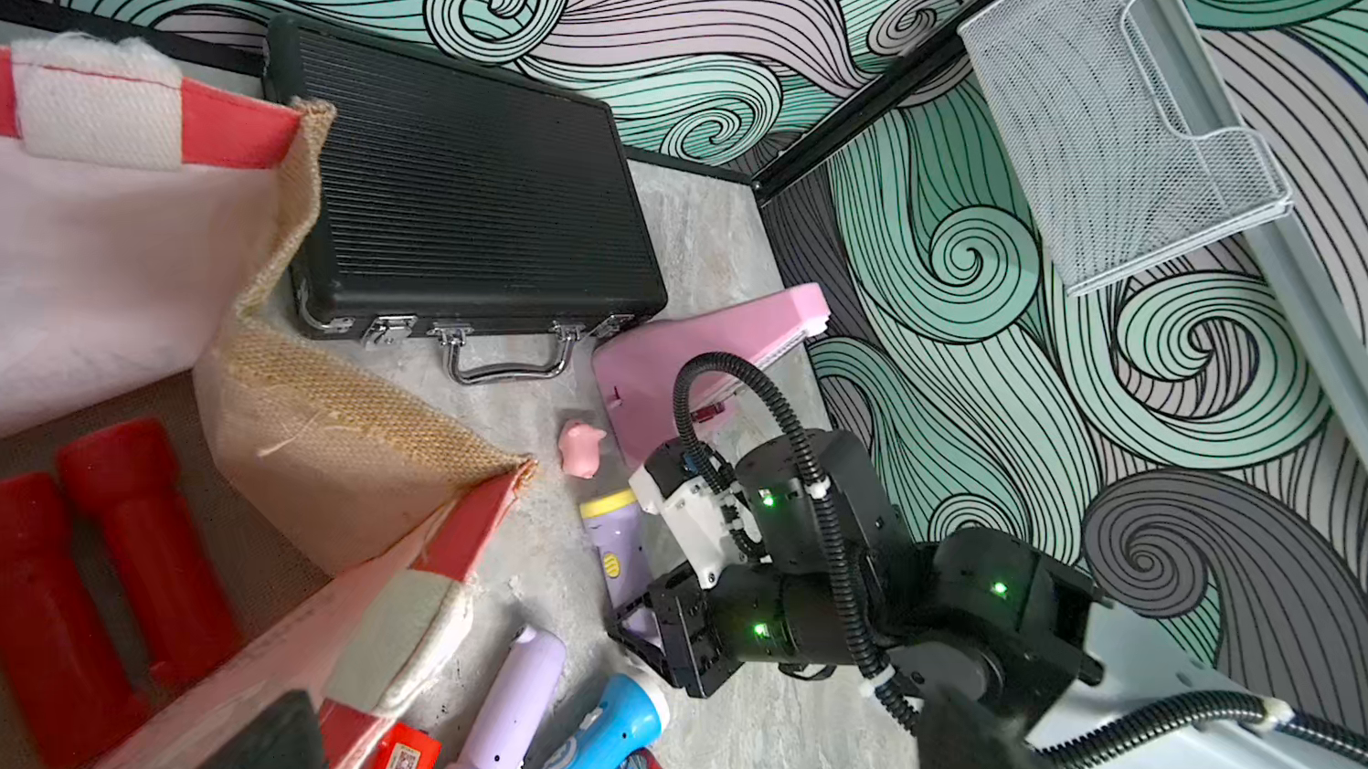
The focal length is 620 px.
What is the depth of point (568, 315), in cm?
50.1
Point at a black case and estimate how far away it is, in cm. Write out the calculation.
Pixel: (479, 226)
Edge pixels: (461, 63), (470, 332)
Size in pixels = sqrt((470 - 461)^2 + (332 - 63)^2) = 269 px
True size ≈ 21.0 cm
Depth = focal length * true size / size in pixels = 620 * 21.0 / 269 = 48.4 cm
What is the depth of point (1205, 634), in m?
0.564
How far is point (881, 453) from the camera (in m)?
0.792
